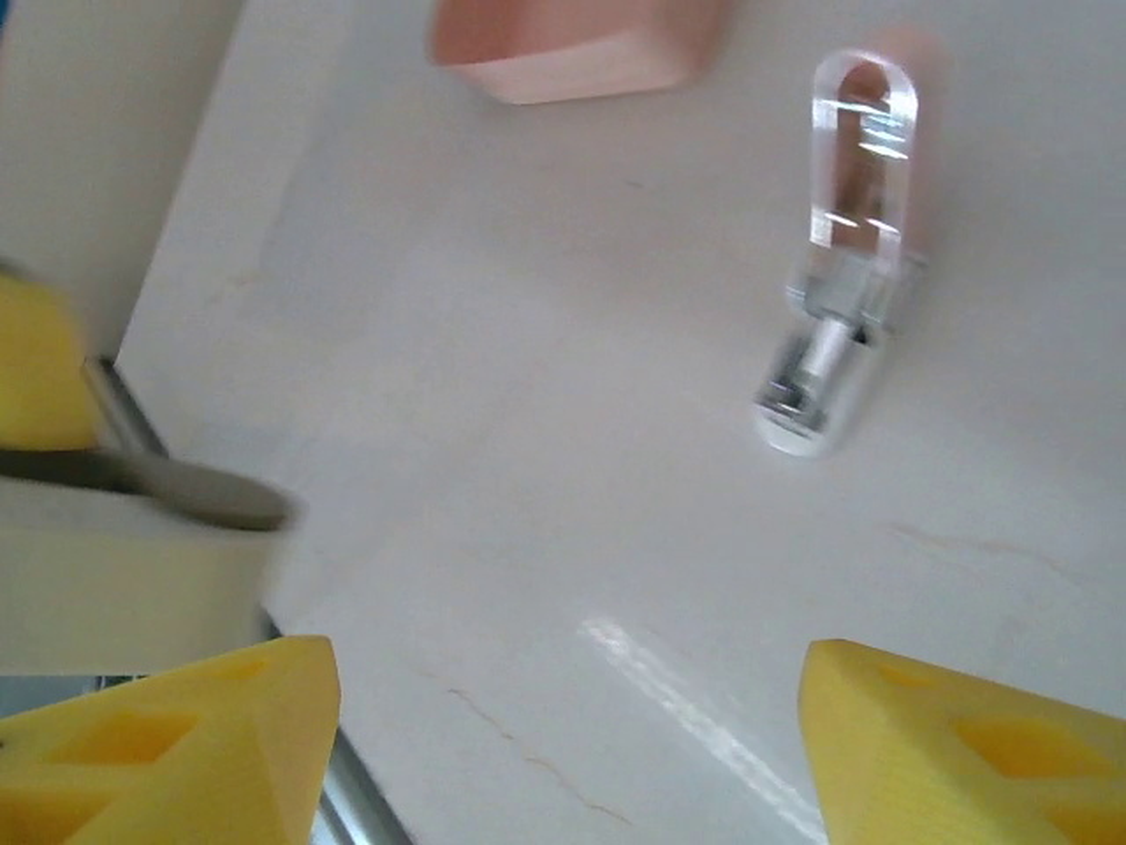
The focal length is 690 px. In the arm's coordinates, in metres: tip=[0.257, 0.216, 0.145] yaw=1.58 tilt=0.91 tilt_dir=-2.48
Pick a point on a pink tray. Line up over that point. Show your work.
Pink tray: pixel (588, 62)
Where the gripper would land: (855, 621)
Error right in the picture ~ -0.069 m
Error up in the picture ~ 0.199 m
Picture right, in the arm's axes = (cos(yaw), sin(yaw)) = (cos(1.58), sin(1.58)) = (-0.009, 1.000)
Picture up, in the arm's axes = (-sin(yaw), cos(yaw)) = (-1.000, -0.009)
Move = error right * picture right + error up * picture up = -0.069 * (-0.009, 1.000) + 0.199 * (-1.000, -0.009) = (-0.198, -0.071) m
New position = tip + move = (0.257, 0.216) + (-0.198, -0.071) = (0.059, 0.145) m
Distance to move = sqrt((-0.198)**2 + (-0.071)**2) = 0.210 m
Lined up to begin with (within 0.02 m)? 0.210 >= 0.02, so no
